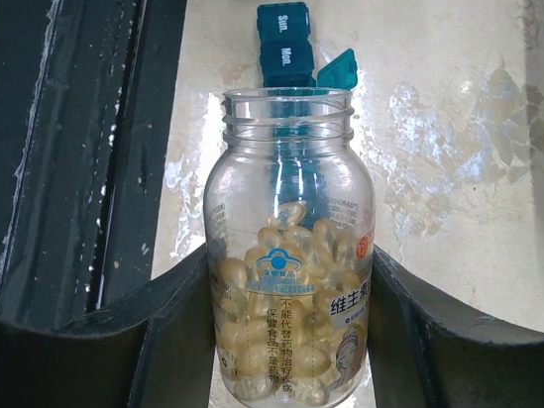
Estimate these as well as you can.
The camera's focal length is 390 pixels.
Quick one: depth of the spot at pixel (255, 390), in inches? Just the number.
4.5
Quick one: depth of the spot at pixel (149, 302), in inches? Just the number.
3.5
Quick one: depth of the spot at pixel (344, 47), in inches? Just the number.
12.6
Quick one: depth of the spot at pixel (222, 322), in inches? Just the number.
4.5
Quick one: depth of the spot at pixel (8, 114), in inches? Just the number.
12.1
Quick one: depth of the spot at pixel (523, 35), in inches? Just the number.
12.5
